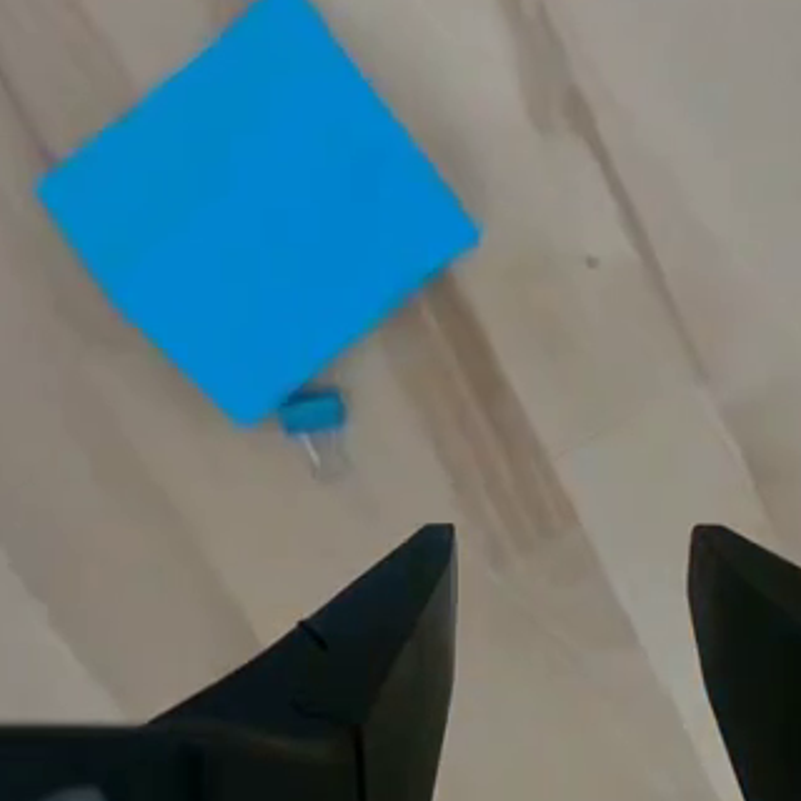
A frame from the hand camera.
gripper advance to level with the small blue clip at (314, 419) (cm) = 10
the small blue clip at (314, 419) left-right offset (cm) = 6 left
